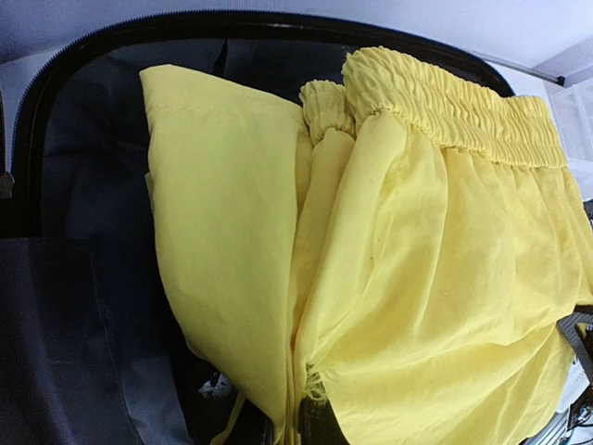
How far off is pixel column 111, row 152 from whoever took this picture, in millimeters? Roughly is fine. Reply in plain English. The camera is separated from pixel column 111, row 152 by 211 mm.
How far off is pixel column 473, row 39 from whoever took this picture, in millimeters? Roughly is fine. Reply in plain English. The camera is separated from pixel column 473, row 39 by 394 mm.
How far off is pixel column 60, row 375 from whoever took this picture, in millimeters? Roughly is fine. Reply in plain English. The camera is separated from pixel column 60, row 375 by 130 mm.
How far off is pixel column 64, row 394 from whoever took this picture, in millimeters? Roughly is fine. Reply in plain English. The camera is separated from pixel column 64, row 394 by 128 mm.
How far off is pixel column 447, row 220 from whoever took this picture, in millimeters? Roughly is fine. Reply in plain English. The camera is separated from pixel column 447, row 220 by 126 mm.
